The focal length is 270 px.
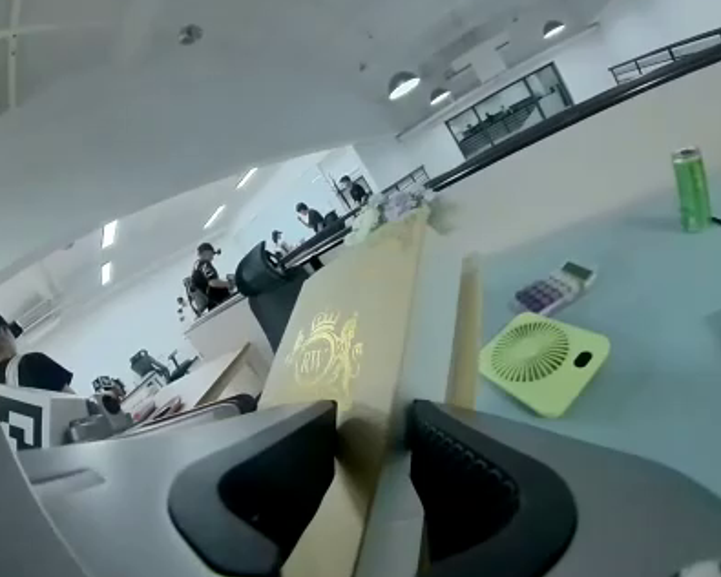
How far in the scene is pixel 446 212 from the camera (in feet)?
2.41

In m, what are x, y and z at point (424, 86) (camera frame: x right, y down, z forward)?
(1.376, -4.446, 5.071)

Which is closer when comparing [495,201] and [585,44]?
[495,201]

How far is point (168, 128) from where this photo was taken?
208.3 centimetres

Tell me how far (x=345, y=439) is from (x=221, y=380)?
1.46 metres

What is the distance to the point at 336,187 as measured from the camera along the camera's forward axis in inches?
203.14

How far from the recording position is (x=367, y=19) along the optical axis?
277.7 cm

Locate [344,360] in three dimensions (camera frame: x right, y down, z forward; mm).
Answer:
(-8, 34, 127)

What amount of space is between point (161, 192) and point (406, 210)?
8.043 ft

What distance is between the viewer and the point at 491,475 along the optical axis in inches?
2.48

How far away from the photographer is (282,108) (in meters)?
3.20

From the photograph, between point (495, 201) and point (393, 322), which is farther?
point (495, 201)

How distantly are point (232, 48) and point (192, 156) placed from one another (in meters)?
1.40

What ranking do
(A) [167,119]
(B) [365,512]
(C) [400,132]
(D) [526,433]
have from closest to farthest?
(D) [526,433] → (B) [365,512] → (A) [167,119] → (C) [400,132]

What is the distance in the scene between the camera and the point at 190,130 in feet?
7.42

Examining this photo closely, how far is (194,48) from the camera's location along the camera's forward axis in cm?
201.5

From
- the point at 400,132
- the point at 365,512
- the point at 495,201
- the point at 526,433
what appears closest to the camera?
the point at 526,433

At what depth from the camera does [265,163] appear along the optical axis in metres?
3.12

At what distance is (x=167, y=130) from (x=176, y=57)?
2.803 ft

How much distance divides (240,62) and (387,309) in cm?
395.7

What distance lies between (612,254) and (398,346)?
572mm

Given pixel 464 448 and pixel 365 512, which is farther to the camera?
pixel 365 512

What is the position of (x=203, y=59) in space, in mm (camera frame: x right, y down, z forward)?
(-1760, -2449, 2210)
